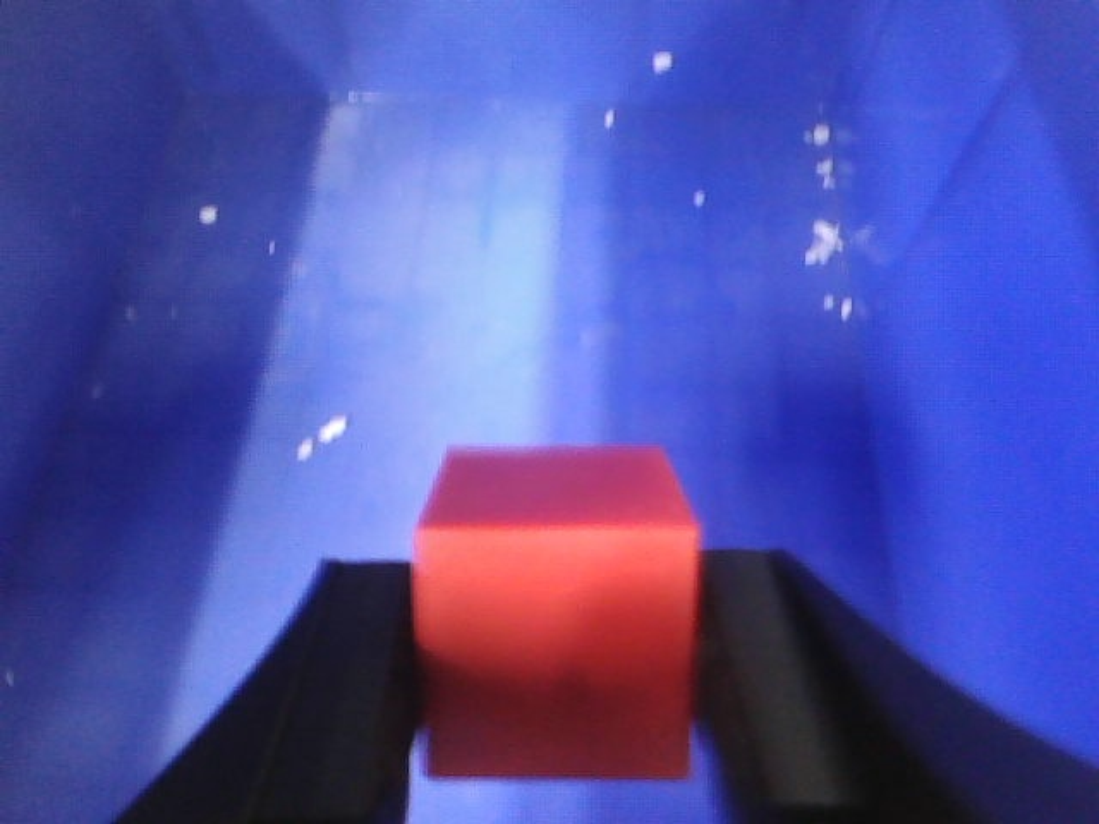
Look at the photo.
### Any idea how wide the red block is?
Approx. 3.3 cm

